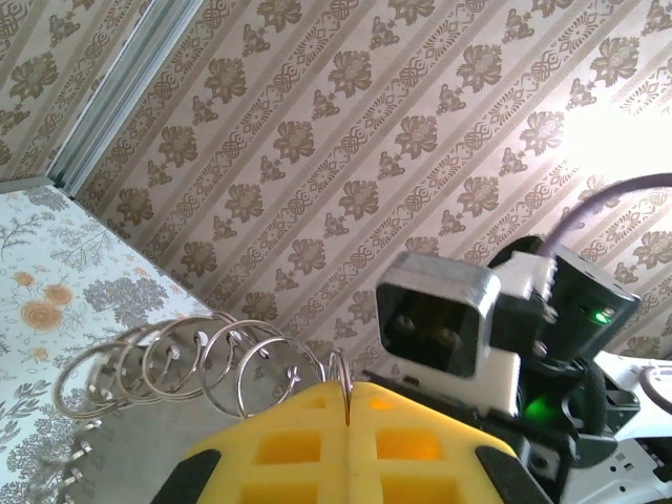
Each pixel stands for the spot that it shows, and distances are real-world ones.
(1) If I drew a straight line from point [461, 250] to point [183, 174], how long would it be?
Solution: 48.9 cm
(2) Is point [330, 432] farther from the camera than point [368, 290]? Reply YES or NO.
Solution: NO
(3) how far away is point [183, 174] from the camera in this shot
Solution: 68.8 cm
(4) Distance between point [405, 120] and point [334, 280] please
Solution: 29.5 cm
